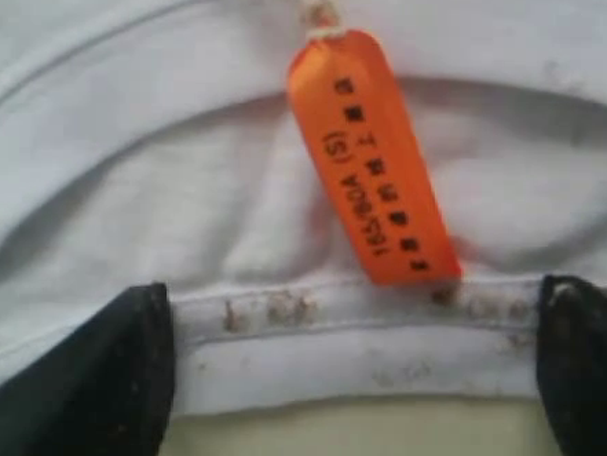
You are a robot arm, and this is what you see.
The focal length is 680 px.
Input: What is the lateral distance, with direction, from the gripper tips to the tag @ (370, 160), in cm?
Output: Right: 0.2 cm
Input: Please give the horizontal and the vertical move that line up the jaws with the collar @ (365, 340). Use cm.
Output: Right: 0.2 cm / down: 0.7 cm
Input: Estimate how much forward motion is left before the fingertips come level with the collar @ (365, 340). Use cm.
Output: 0.7 cm
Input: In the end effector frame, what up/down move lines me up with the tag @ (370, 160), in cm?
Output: Up: 3.2 cm
